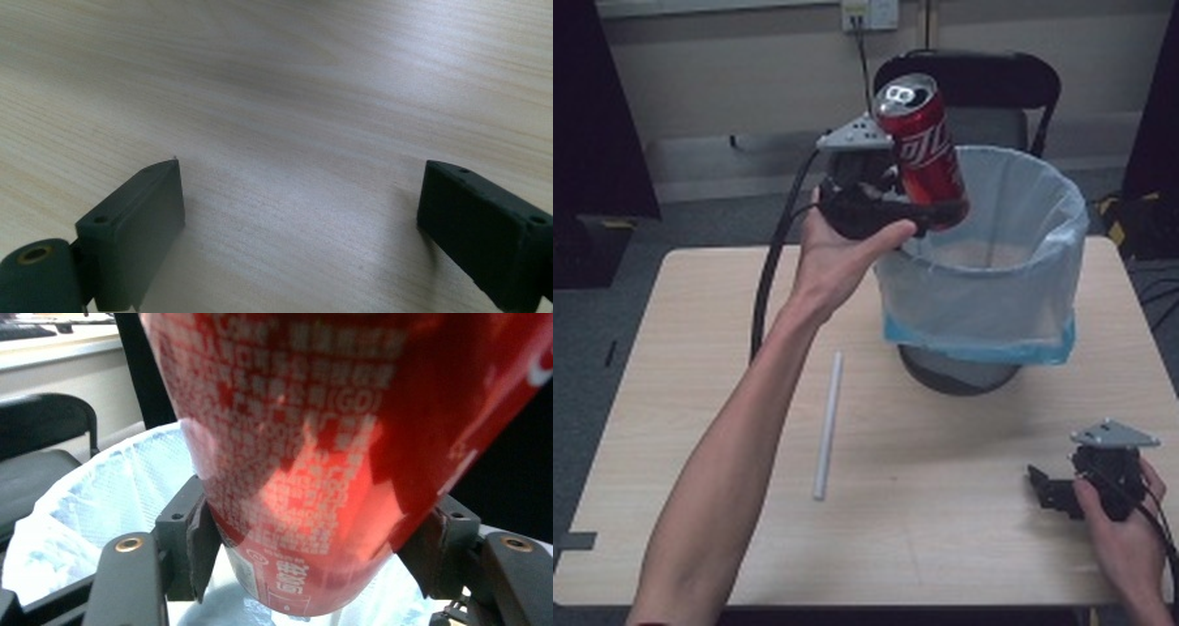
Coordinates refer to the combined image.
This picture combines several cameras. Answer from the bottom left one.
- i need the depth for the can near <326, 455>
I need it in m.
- 0.044 metres
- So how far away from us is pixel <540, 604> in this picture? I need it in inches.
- 2.0 inches
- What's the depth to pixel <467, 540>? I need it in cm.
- 7.1 centimetres
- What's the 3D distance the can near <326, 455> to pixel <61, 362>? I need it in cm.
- 160.8 centimetres
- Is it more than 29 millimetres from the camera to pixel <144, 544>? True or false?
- True
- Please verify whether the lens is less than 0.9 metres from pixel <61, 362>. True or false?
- False
